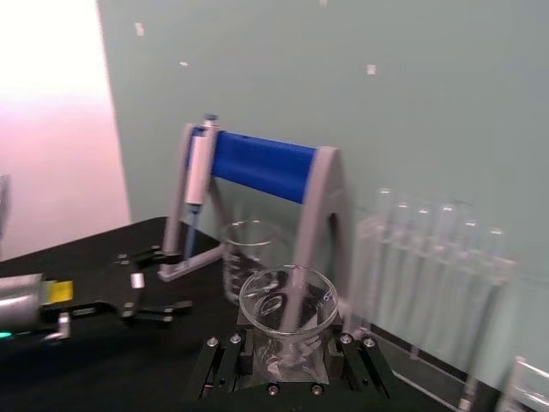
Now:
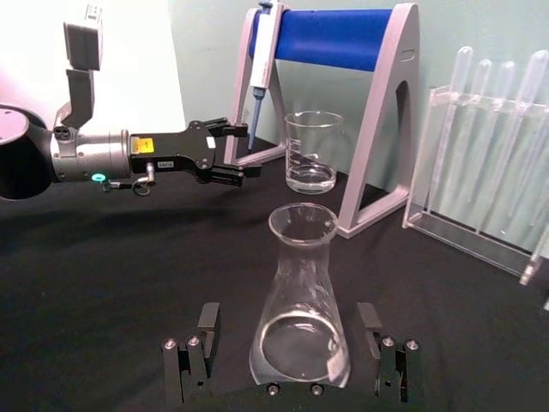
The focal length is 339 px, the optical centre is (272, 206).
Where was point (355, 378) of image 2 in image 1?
out of view
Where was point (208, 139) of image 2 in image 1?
[135, 277]
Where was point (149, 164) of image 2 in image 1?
[64, 314]
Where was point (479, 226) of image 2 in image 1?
[415, 343]
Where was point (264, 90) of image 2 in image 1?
[200, 205]
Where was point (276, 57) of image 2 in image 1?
[213, 174]
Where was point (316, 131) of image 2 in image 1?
[253, 249]
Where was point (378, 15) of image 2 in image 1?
[305, 154]
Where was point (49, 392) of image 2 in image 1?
out of view
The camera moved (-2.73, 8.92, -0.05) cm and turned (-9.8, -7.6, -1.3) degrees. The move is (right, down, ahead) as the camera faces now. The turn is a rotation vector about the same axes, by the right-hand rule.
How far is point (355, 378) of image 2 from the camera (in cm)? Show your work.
Match in image 1: out of view, so can't triangulate
Estimated depth ≈ 27.7 cm
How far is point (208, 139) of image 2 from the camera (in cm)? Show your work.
Match in image 1: (135, 277)
Lens distortion: small
Without the rotation = (135, 277) rotated by (9.8, 7.6, 1.3) degrees = (186, 214)
Shift in y = 214 − 139 = 75 px
Pixels from centre = 214 − 206 = 8 px
Depth = (focal length × move down − pixels from centre × move ahead) ÷ shift = (339 × 8.92 − 8 × (-0.05)) ÷ 75 = (3023.88 − (-0.4)) ÷ 75 = 3024.28 ÷ 75 = 40.3 cm
